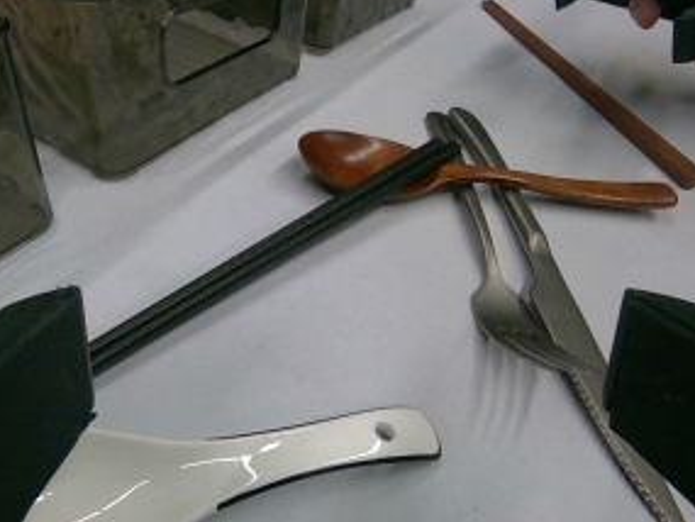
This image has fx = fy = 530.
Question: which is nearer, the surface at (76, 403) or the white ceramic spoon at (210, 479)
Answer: That would be the surface at (76, 403).

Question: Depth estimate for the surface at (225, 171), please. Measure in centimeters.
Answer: It's about 24.0 centimeters away.

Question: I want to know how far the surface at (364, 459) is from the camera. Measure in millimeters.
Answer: Around 146 millimeters.

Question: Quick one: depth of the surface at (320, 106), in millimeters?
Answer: Roughly 296 millimeters.

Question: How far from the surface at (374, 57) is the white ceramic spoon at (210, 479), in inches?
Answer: Estimated: 11.6 inches.

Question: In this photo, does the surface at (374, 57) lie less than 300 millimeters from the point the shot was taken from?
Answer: no

